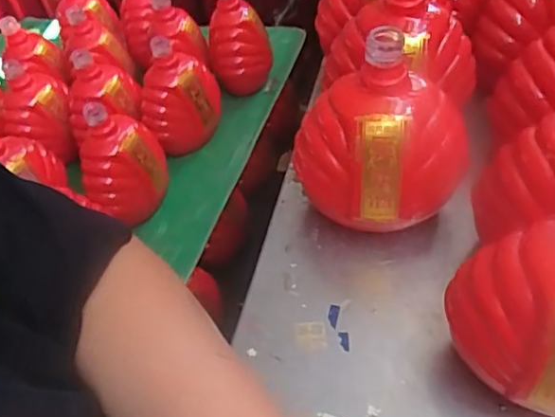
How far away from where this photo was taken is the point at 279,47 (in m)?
0.946

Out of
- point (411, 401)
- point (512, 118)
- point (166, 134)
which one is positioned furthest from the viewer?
point (166, 134)

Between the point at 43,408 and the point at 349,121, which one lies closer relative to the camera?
the point at 43,408

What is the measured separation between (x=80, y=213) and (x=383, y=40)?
0.763ft

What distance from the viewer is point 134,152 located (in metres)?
0.688

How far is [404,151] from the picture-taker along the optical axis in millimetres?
427

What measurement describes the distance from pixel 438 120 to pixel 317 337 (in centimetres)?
18.6

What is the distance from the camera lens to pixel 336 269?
460 mm

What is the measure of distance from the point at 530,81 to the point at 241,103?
0.510 m

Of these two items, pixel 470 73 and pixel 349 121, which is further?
pixel 470 73

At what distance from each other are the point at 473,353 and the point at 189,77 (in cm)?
55.3

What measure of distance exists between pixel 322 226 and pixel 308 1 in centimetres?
106.1

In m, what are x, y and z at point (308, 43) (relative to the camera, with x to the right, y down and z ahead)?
(0.076, -0.409, 1.378)

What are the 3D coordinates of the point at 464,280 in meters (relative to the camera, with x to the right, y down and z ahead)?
(0.120, 0.046, 0.359)

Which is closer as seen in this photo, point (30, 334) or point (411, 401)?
point (30, 334)

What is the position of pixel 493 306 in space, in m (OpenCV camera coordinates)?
(0.131, 0.059, 0.340)

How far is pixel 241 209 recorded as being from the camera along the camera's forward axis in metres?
0.902

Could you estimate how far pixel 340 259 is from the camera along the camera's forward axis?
18.42 inches

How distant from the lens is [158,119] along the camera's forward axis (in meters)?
0.770

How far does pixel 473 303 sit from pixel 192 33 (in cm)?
64.4

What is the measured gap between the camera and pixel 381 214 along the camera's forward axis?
0.445 meters

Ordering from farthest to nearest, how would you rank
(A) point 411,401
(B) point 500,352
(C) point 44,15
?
(C) point 44,15 → (A) point 411,401 → (B) point 500,352

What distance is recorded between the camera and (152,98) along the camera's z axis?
0.762m
